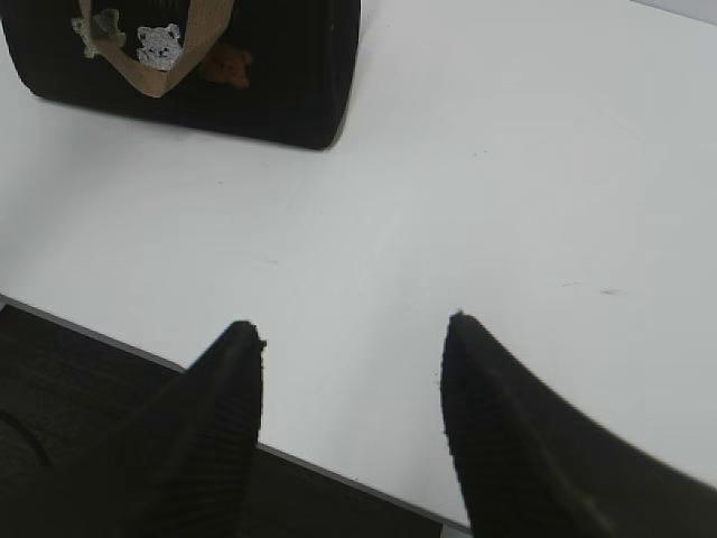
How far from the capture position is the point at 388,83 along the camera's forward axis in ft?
1.640

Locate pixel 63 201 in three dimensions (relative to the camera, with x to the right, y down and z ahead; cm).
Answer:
(-21.7, -3.5, 40.4)

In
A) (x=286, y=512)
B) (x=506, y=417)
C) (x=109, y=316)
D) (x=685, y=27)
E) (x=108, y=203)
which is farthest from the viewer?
(x=286, y=512)

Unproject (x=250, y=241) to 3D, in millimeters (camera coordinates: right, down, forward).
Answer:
(-79, -5, 394)

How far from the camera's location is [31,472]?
99.2 cm

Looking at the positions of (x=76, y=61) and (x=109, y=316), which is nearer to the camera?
(x=109, y=316)

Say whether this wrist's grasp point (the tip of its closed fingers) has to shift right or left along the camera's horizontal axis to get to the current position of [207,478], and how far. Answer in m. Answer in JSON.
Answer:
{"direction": "left", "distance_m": 0.021}

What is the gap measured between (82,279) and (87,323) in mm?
34

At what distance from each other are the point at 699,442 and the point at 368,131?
31.9cm

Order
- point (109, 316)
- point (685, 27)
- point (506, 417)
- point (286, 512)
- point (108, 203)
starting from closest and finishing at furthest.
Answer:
point (506, 417) < point (109, 316) < point (108, 203) < point (685, 27) < point (286, 512)

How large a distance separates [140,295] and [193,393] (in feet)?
0.996

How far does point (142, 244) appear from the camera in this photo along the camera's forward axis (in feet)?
1.270

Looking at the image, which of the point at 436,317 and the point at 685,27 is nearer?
the point at 436,317

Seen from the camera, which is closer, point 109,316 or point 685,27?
point 109,316

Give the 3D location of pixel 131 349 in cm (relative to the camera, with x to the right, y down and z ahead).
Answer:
(-14.4, 6.3, 34.8)

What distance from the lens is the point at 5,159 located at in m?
0.423

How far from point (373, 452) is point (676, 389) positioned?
0.640 ft

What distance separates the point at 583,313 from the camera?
375 millimetres

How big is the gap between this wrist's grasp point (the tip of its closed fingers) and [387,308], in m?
0.249

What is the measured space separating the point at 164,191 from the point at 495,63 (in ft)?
1.066

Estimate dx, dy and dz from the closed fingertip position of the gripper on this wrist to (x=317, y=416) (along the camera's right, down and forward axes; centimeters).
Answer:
(-2.5, 7.4, 20.5)

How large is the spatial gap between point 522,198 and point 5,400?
42.10 inches

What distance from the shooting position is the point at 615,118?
19.30 inches

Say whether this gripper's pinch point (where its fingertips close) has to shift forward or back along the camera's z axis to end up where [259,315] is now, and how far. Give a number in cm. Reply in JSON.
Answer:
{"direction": "forward", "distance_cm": 24.0}

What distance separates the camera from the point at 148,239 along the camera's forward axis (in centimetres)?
39.0

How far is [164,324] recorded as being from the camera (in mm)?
354

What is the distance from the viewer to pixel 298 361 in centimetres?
34.5
